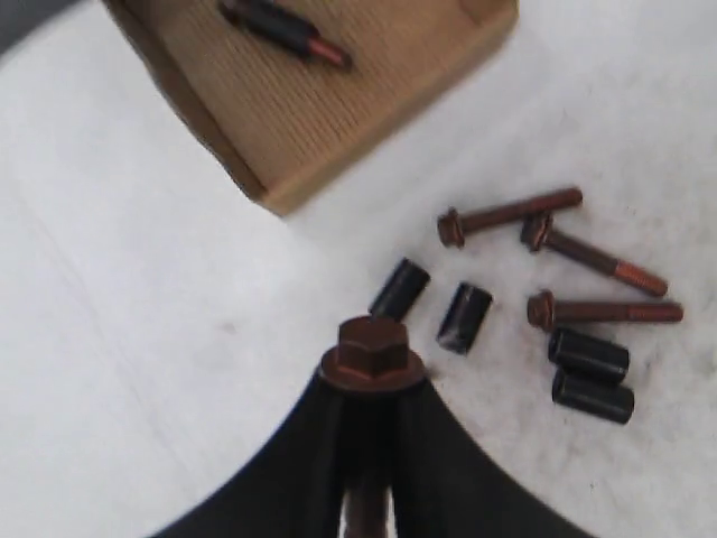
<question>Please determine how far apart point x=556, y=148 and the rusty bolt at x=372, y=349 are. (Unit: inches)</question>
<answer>9.4</answer>
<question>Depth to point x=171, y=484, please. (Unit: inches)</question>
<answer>11.8</answer>
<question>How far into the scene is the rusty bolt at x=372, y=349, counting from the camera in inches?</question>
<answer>4.0</answer>
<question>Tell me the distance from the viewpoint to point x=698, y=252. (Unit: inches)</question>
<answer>11.4</answer>
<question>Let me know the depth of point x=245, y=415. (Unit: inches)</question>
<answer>11.8</answer>
